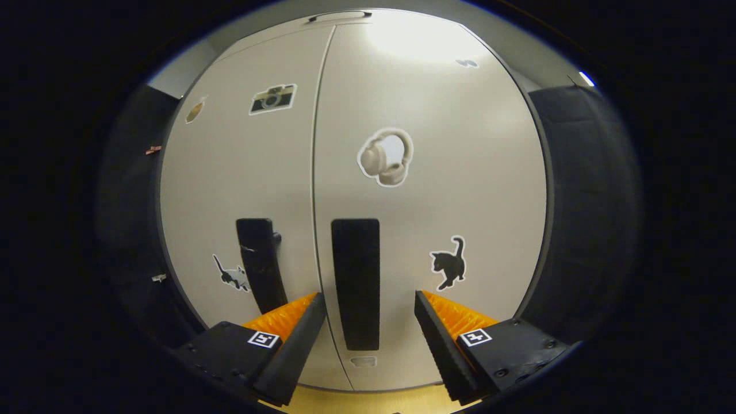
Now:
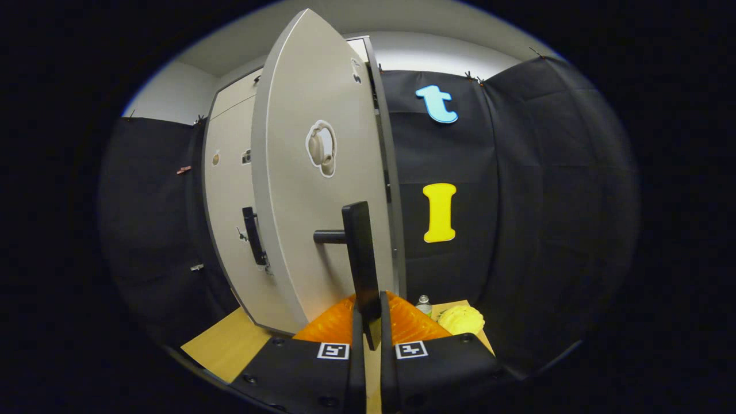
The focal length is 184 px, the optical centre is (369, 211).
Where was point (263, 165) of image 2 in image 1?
moved
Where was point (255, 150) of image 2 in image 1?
moved
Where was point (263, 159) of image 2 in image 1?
moved
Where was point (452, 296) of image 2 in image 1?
hidden
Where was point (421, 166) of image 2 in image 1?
hidden
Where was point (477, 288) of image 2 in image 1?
hidden
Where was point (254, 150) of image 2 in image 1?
moved
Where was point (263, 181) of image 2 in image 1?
moved
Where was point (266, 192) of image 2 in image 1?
moved
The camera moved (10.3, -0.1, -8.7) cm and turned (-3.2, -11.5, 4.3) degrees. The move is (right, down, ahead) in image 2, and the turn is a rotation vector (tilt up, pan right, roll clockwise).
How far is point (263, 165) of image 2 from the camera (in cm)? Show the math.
Match in image 1: it moved, so can't triangulate
Depth by eye: about 8.2 cm
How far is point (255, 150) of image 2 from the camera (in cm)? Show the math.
Match in image 1: it moved, so can't triangulate
Depth by eye: about 8.2 cm
